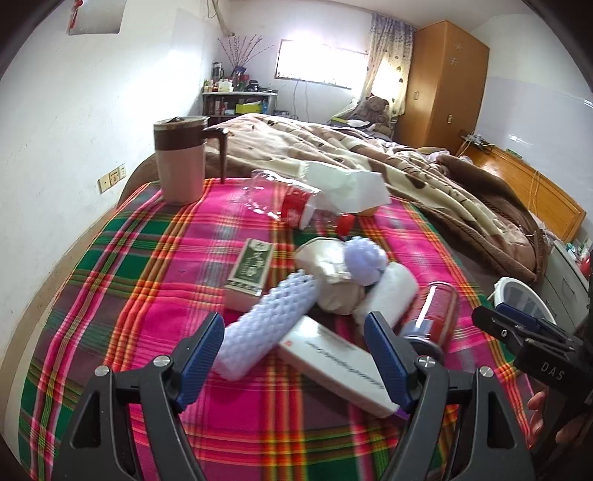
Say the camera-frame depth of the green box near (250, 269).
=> 19.9 centimeters or so.
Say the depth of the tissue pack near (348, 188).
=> 33.5 centimeters or so.
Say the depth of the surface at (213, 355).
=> 9.9 centimeters or so.
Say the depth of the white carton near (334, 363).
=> 15.1 centimeters or so.
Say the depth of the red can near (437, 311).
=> 16.4 centimeters or so.
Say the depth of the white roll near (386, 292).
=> 20.5 centimeters or so.
